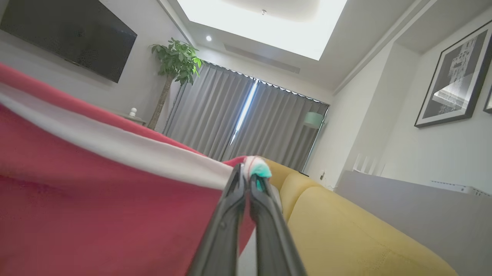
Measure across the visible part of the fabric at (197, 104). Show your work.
True span ~ 138.6 cm
Edges: (176, 96), (237, 120)
Span in the image = sqrt((237 - 176)**2 + (120 - 96)**2) = 66 px
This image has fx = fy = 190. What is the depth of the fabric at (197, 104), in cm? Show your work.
Depth = focal length * true span / span in the image = 190 * 138.6 / 66 = 399.0 cm
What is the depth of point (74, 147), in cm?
11.7
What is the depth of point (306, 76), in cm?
344.9
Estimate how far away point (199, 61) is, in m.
3.339
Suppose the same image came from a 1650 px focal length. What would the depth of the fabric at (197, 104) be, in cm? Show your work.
Depth = focal length * true span / span in the image = 1650 * 138.6 / 66 = 3465.0 cm
